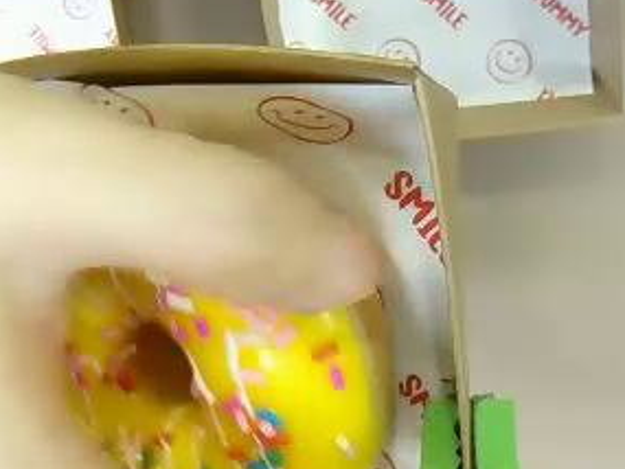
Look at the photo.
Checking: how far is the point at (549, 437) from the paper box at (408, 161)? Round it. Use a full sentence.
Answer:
The paper box at (408, 161) lies at a distance from the point at (549, 437) of about 28 cm.
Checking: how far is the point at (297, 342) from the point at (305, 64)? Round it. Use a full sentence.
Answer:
The point at (305, 64) lies at a distance from the point at (297, 342) of about 5 cm.
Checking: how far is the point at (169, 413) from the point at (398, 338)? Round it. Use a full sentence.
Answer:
The point at (398, 338) lies at a distance from the point at (169, 413) of about 6 cm.
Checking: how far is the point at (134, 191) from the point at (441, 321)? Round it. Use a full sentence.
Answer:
The point at (441, 321) lies at a distance from the point at (134, 191) of about 6 cm.
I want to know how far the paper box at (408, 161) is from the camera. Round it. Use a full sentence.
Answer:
The distance between the lens and the paper box at (408, 161) is 14 cm.
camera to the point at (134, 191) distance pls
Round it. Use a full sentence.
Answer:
Looking through the camera, the point at (134, 191) is about 12 cm away.
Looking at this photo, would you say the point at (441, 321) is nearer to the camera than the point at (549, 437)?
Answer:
yes
